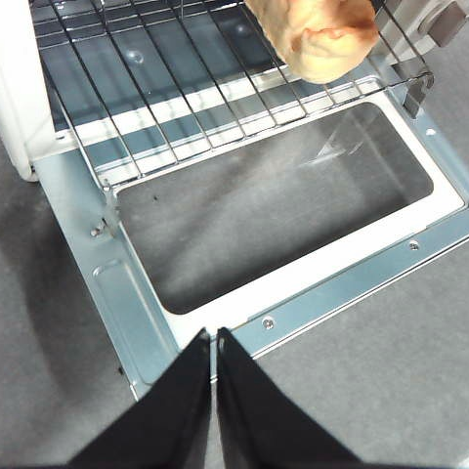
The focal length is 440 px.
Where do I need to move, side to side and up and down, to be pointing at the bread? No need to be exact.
right 6 cm; up 9 cm
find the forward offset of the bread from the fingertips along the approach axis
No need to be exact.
approx. 17 cm
